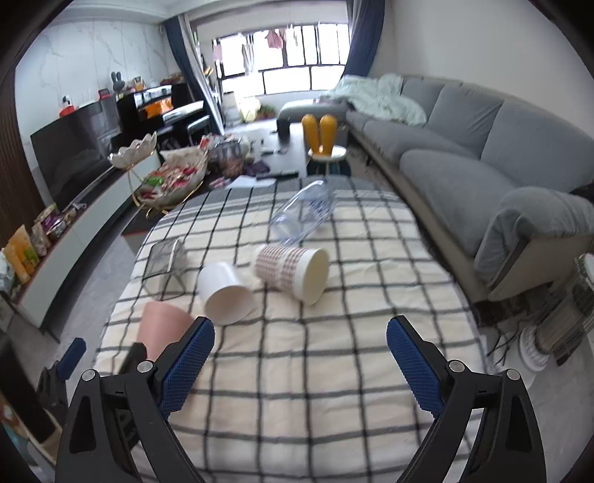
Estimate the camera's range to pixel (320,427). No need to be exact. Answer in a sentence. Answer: From the viewpoint of this photo, pixel (320,427) is 184mm away.
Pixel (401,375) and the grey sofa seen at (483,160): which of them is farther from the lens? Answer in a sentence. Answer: Comparing the grey sofa seen at (483,160) and pixel (401,375), the more distant object is the grey sofa seen at (483,160).
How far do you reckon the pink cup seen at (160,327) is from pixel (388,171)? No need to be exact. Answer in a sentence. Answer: Measured in 3D, the distance from the pink cup seen at (160,327) to pixel (388,171) is 1417mm.
